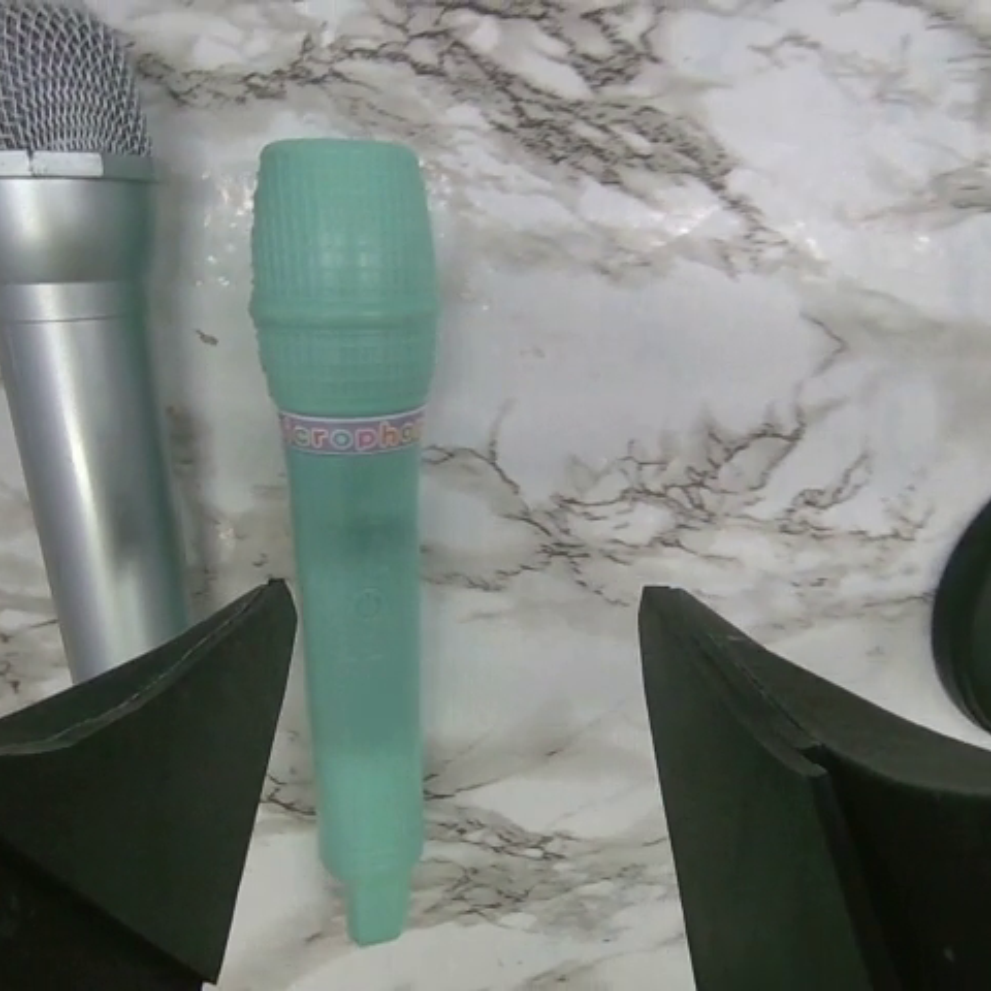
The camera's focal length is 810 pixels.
1. Suppose someone mistakenly exchanged the positions of the handle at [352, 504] and the pale microphone. Would the pale microphone end up on the right or left of the handle from this camera's view?
right
2. To close the gap between the handle and the pale microphone by moving only the pale microphone, which way should the arm slide it in the image, left or right?
right
